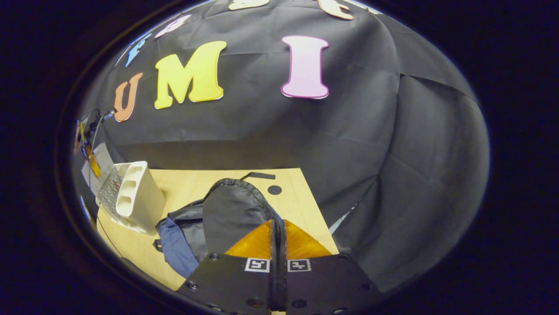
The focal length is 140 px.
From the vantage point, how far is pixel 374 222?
0.62m

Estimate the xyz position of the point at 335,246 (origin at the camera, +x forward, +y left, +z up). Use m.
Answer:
(0.345, -0.176, -0.254)

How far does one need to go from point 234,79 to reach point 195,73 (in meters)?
0.18

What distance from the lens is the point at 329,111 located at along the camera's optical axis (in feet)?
1.58

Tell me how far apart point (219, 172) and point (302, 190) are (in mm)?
406

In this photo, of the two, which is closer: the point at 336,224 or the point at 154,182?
the point at 154,182

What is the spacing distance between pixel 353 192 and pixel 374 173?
0.573 feet

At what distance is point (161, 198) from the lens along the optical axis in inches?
17.24

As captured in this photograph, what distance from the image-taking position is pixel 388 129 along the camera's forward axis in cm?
49.7

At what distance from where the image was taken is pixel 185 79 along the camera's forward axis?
371mm

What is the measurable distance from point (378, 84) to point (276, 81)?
0.44 meters

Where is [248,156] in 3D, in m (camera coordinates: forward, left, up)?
(0.625, 0.120, 0.072)

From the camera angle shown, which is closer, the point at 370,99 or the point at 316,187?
the point at 370,99

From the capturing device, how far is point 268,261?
0.229 feet

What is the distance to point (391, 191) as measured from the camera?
535 mm

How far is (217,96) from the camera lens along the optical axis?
1.442 feet

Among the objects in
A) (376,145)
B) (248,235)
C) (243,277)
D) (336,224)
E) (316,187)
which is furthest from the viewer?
(336,224)

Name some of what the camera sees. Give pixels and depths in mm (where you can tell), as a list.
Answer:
- tabletop (187, 184): 577 mm
- schoolbag (232, 214)
- bookshelf (136, 197)
